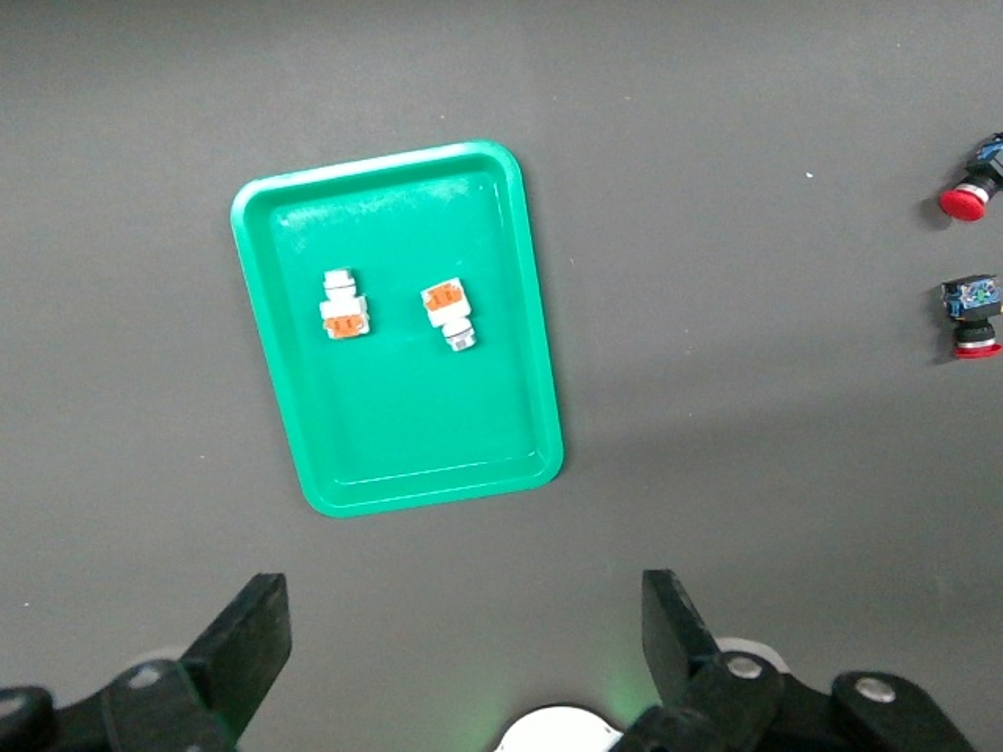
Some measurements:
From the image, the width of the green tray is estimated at 10.5 in.
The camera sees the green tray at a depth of 24.4 in.
